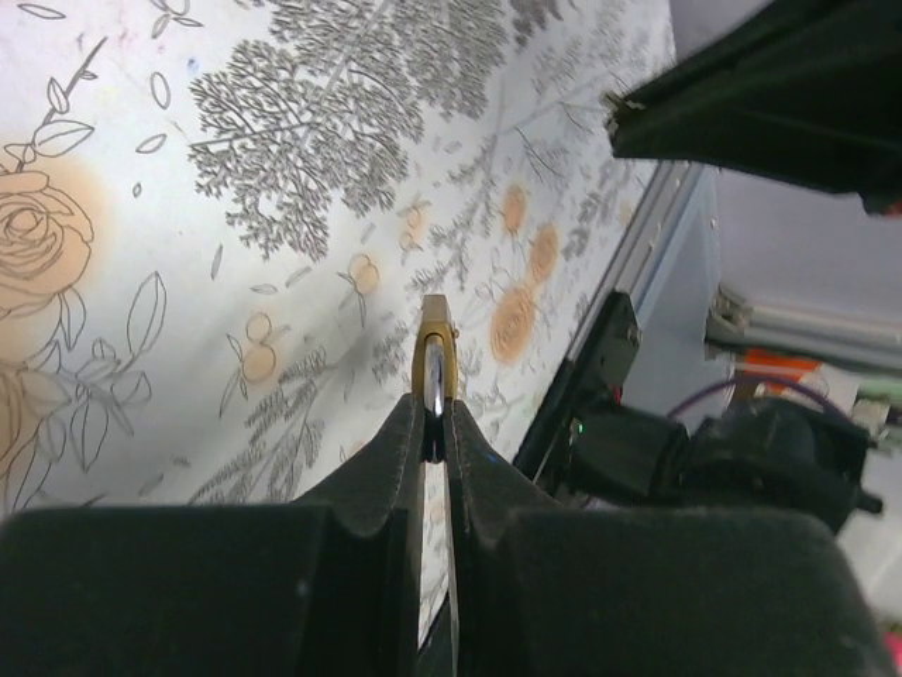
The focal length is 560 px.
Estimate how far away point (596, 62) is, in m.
0.279
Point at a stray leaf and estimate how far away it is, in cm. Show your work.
Position in the image: (58, 137)
Endpoints: (35, 148), (84, 124)
Size in pixels = sqrt((84 - 35)^2 + (148 - 124)^2) = 55 px
True size ≈ 1.1 cm
Depth = focal length * true size / size in pixels = 560 * 1.1 / 55 = 11.2 cm
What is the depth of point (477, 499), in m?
0.081
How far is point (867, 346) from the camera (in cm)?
53.9
